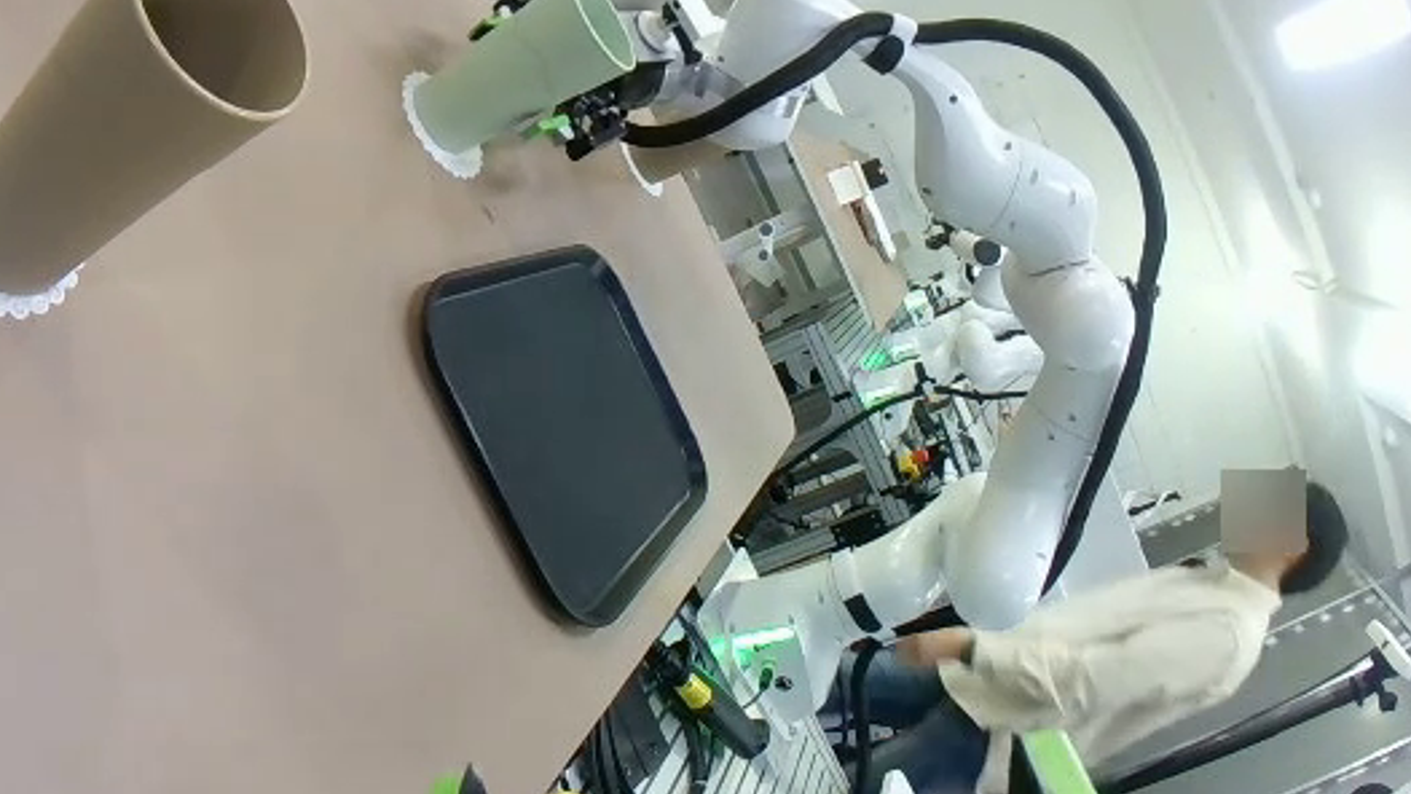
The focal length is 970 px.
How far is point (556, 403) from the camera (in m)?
0.73
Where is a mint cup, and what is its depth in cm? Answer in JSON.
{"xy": [553, 49], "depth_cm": 67.7}
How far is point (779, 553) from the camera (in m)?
2.86
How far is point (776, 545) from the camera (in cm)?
292.2
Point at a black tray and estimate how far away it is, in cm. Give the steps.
Location: (548, 376)
Edges: (494, 263), (645, 577)
Size in the image = sqrt((645 - 494)^2 + (577 - 263)^2) = 348 px
Real size ≈ 26.5 cm
Distance from the camera = focal length * real size / size in the image = 970 * 26.5 / 348 = 73.9 cm
